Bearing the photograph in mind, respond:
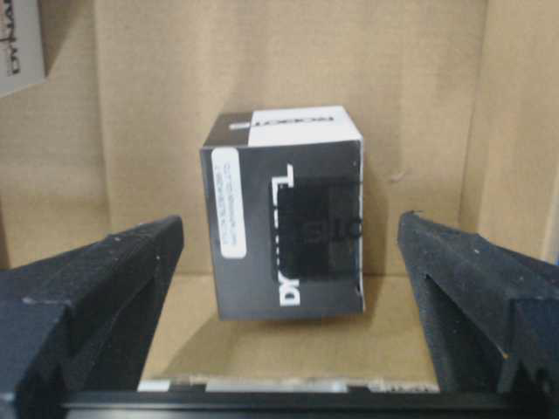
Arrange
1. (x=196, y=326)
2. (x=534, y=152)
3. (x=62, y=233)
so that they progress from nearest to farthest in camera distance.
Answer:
(x=534, y=152) → (x=196, y=326) → (x=62, y=233)

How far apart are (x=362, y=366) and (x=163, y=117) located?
0.377ft

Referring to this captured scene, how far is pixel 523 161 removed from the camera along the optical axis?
168 millimetres

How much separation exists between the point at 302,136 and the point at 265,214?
2.6 cm

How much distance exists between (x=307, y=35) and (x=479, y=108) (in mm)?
68

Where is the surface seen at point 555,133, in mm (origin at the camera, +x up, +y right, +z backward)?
(22, 73, -149)

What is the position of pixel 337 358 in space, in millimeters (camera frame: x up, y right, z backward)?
(-46, 20, -183)

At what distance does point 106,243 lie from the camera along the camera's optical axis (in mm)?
122

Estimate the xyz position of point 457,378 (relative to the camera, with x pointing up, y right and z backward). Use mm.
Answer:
(-35, 40, -124)

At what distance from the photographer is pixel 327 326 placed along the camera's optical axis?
200 millimetres

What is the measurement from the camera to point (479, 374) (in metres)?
0.118

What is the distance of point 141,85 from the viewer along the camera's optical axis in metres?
0.210

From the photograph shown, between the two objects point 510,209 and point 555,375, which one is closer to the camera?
point 555,375

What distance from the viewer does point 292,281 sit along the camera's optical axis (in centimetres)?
17.6

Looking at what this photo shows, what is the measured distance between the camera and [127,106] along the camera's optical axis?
213 mm

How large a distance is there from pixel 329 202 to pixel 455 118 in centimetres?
7.5

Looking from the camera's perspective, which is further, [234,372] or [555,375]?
[234,372]

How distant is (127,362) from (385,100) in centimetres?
13.7

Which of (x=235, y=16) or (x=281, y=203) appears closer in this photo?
(x=281, y=203)

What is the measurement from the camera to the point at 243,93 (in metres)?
0.211

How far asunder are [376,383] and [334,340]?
2.4 cm

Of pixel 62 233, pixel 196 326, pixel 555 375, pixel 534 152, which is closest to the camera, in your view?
pixel 555 375

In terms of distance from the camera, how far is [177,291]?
22.2 centimetres
